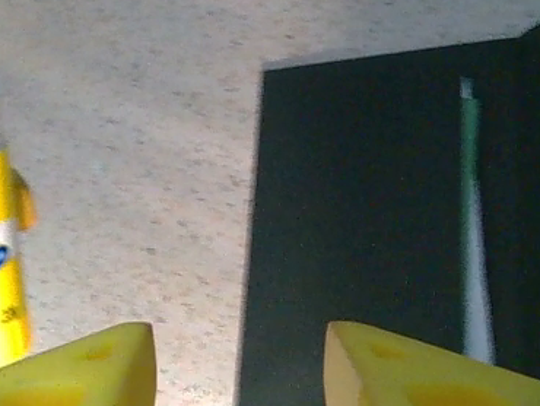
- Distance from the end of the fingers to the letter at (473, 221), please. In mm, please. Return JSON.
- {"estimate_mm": 171}
